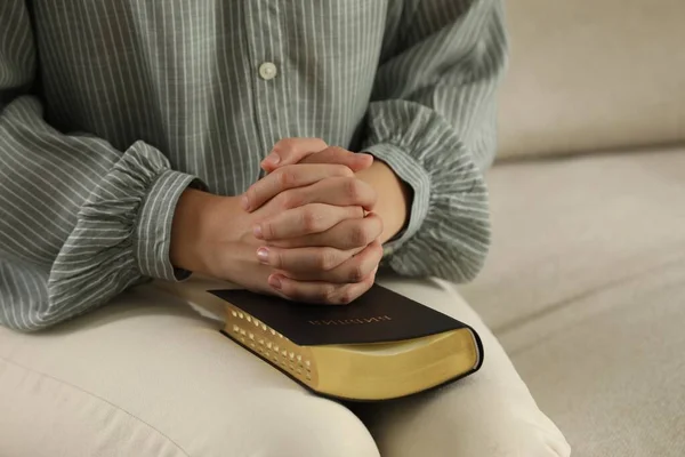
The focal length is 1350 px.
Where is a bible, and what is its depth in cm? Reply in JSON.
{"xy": [354, 342], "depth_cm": 69.2}
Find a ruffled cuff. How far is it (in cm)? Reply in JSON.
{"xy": [435, 192], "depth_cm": 84.9}
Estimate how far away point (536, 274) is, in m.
1.004
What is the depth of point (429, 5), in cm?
89.0
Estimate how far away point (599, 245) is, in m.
1.056
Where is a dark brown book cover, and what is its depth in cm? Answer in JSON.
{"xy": [346, 319], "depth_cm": 73.1}
